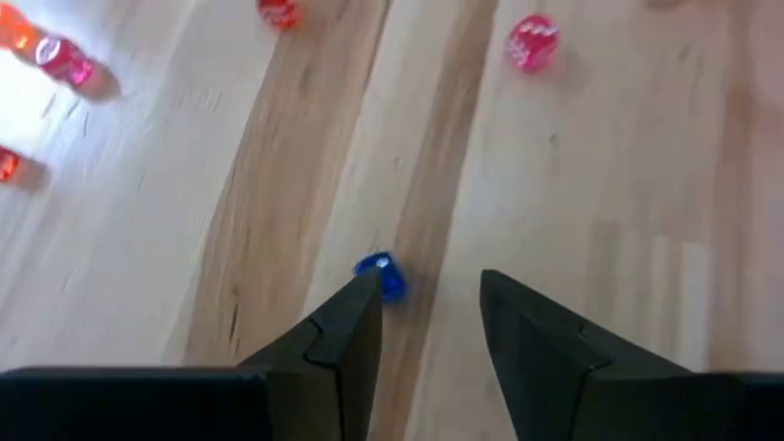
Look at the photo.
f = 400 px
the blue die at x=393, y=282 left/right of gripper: left
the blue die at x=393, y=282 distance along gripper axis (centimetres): 2.4
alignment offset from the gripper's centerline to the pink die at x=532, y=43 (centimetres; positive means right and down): (4.1, -6.8)
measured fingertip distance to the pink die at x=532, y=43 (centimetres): 10.3
